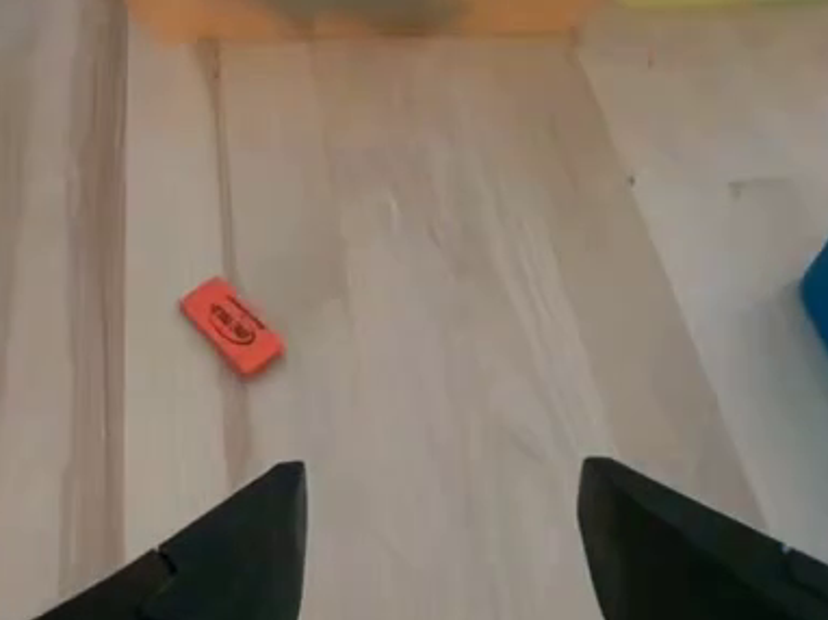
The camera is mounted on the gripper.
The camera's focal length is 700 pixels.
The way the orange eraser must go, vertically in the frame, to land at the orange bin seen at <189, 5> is up.
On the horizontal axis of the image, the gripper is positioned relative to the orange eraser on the right.
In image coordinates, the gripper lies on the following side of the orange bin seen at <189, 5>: right.
